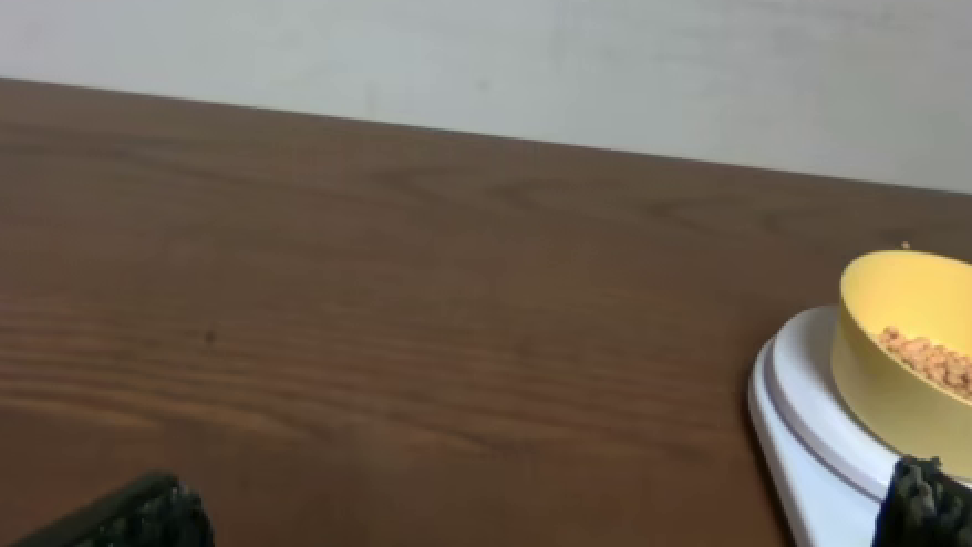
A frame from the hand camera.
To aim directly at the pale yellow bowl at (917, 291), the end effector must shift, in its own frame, down.
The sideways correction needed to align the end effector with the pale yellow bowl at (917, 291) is 19 cm right.
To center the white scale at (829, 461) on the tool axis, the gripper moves 12 cm right and 14 cm down.
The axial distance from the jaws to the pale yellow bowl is 25 cm.
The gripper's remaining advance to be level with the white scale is 17 cm.
